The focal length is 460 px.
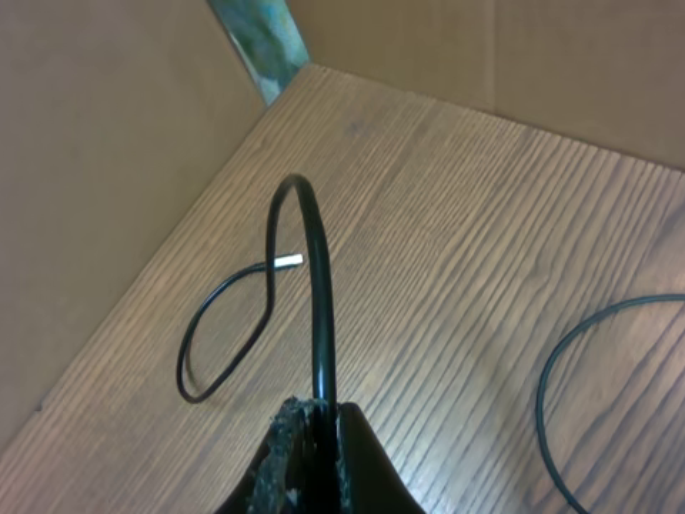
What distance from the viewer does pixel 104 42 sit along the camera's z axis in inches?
13.23

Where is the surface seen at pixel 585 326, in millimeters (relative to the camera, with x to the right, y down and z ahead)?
(164, 47, 315)

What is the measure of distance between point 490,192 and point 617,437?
0.19 meters

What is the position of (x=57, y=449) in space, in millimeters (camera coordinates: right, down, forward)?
(-248, 167, 395)

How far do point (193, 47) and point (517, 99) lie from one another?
0.28m

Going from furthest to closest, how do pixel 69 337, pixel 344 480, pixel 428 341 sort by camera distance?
1. pixel 69 337
2. pixel 428 341
3. pixel 344 480

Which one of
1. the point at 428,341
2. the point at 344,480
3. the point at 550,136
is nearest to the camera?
the point at 344,480

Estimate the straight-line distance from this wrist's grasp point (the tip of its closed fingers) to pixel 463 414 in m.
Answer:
0.25

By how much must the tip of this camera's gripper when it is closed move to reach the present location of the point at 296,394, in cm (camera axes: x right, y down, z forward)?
(-3.3, 7.1, 25.9)

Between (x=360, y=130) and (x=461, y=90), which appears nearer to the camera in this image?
(x=461, y=90)

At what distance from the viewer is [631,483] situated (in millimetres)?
273

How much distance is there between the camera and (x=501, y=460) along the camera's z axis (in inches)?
11.70

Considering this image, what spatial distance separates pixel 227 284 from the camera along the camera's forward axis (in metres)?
0.41

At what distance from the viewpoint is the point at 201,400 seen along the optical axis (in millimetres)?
374

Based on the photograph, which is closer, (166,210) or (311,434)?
(311,434)

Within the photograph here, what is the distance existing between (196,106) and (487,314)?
0.31 m

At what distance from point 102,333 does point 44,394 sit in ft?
0.24

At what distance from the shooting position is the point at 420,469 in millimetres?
308

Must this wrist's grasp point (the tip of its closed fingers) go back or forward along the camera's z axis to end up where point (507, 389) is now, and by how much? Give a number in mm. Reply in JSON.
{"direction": "forward", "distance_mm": 218}

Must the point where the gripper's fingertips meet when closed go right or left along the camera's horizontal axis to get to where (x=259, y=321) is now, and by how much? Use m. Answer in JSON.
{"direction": "left", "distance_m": 0.068}

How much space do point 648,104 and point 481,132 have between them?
0.12 metres

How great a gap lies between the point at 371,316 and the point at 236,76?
0.874 feet

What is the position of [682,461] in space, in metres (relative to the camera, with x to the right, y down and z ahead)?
(0.197, 0.119, 0.271)

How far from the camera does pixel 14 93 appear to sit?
0.998 ft

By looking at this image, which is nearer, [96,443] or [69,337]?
[96,443]

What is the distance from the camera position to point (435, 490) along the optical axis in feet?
0.99

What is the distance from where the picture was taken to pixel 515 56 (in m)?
0.34
